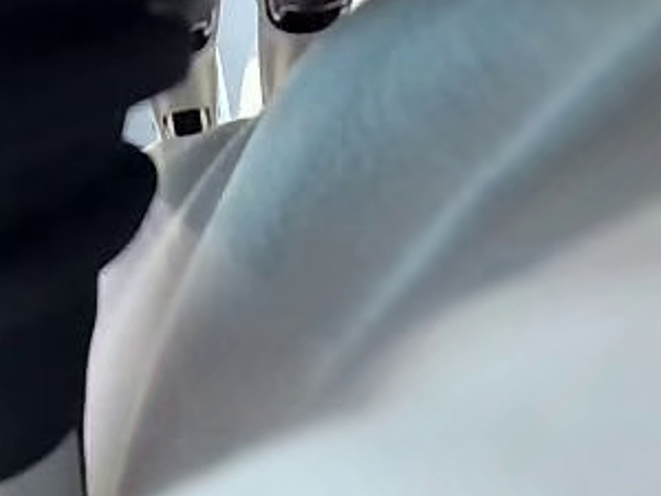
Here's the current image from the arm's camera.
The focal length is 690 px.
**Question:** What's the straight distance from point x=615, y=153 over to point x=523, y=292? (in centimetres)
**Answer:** 2.2 centimetres

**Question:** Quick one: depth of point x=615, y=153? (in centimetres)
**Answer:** 9.9 centimetres

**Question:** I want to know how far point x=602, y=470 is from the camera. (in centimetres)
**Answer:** 7.7 centimetres

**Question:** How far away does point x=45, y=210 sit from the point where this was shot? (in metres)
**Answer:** 0.065 metres

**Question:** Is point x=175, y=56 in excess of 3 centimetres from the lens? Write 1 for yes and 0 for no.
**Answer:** 1

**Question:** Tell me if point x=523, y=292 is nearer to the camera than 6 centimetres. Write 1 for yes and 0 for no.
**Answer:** 0

